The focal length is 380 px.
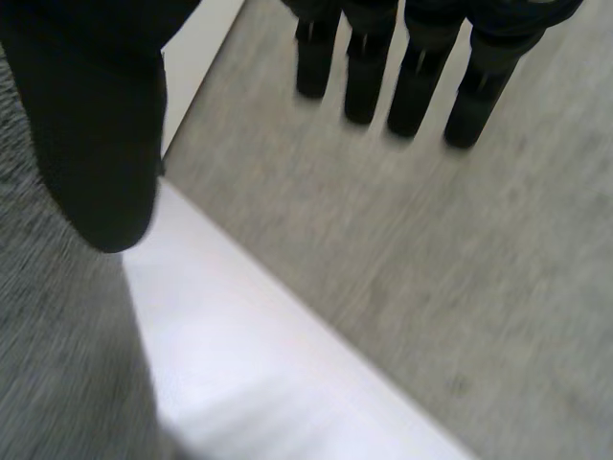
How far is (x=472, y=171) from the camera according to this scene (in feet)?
1.93

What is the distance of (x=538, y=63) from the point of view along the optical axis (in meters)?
0.56

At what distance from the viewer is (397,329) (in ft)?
2.05

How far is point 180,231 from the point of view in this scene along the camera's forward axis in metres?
0.69

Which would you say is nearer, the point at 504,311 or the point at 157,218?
the point at 504,311

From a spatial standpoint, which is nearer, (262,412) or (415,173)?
(262,412)

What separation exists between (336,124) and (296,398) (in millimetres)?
480

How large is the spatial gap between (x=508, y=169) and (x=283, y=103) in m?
0.43

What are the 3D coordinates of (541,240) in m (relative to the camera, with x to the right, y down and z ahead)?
(0.342, 0.019, 0.537)

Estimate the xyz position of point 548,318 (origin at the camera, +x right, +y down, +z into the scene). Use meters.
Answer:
(0.345, 0.129, 0.526)

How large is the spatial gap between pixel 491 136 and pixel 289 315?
1.409 feet

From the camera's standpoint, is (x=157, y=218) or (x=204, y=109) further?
(x=204, y=109)

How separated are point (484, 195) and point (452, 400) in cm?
31.8

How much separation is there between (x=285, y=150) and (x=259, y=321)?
1.165ft

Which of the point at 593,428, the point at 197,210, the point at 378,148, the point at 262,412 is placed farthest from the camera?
the point at 197,210

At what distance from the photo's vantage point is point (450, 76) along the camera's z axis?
615mm

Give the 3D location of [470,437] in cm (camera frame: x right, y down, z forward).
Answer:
(25.1, 31.6, 56.0)

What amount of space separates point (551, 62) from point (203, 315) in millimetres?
610

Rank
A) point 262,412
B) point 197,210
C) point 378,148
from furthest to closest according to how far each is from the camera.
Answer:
point 197,210
point 378,148
point 262,412

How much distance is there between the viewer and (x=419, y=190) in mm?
626

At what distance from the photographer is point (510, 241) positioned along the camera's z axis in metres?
0.56

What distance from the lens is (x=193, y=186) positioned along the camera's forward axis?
0.87 metres

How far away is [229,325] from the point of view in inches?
19.63
